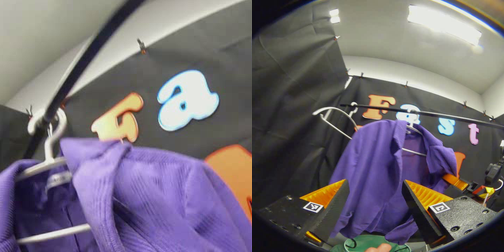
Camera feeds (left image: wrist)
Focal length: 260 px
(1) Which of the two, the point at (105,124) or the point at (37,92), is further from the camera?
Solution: the point at (37,92)
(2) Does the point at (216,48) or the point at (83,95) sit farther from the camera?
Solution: the point at (83,95)
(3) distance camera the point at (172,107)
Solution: 93.8cm
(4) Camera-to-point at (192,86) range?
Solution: 91.3cm
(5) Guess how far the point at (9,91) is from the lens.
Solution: 295.6cm
